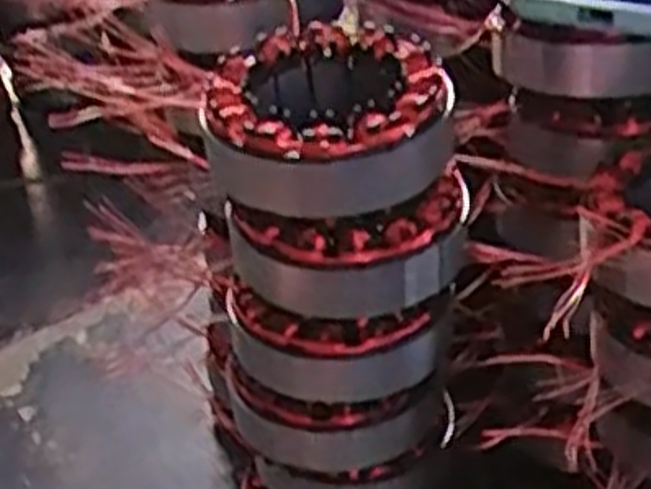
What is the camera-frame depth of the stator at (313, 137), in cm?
39.3
